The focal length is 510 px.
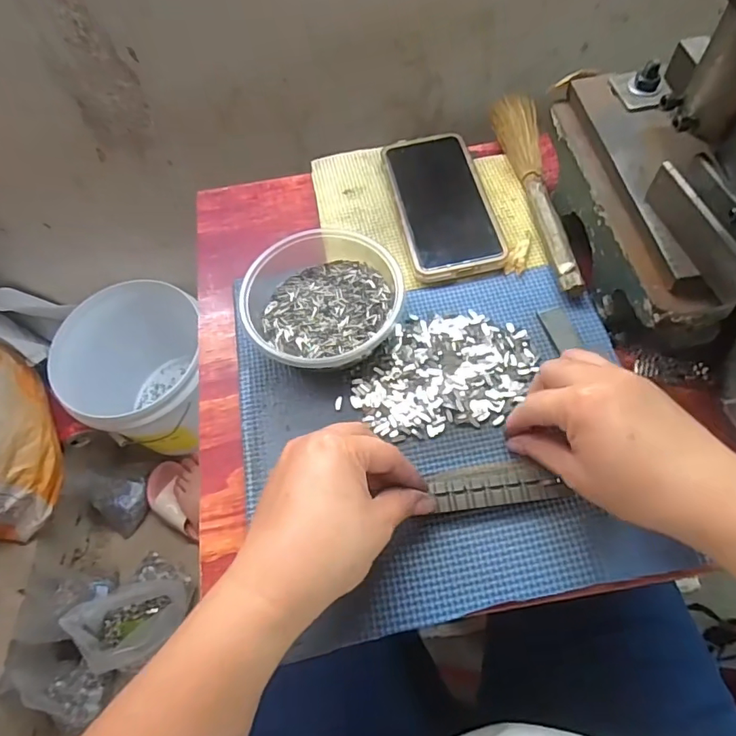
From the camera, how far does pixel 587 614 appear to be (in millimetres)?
426

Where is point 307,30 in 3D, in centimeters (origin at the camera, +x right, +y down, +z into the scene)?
(-6.6, -36.7, 55.7)

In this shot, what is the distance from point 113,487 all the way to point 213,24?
2.618 ft

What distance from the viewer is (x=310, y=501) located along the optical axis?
24.9 centimetres

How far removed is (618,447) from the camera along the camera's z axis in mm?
258

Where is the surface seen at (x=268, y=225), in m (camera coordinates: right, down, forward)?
(-0.092, -0.131, 0.472)

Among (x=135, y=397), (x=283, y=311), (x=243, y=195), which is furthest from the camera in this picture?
(x=135, y=397)

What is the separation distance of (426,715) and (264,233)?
431mm

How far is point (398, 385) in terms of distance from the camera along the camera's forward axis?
364 millimetres

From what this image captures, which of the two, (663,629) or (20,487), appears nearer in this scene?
(663,629)

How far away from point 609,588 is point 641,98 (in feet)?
1.124

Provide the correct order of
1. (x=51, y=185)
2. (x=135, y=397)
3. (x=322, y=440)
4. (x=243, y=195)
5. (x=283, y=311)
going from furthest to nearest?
(x=135, y=397) → (x=51, y=185) → (x=243, y=195) → (x=283, y=311) → (x=322, y=440)

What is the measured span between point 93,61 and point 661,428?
67.7cm

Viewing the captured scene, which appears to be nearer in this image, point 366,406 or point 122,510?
point 366,406

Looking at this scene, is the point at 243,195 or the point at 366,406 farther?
the point at 243,195

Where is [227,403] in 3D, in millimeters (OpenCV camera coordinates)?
(-106, 27, 388)

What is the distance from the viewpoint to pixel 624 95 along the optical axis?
0.385 m

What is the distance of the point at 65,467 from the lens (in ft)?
2.950

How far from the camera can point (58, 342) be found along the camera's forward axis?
2.936ft

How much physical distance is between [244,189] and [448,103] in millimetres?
281

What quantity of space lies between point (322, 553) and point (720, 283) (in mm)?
266

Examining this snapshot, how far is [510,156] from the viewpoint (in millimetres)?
469

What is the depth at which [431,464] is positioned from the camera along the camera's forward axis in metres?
0.343
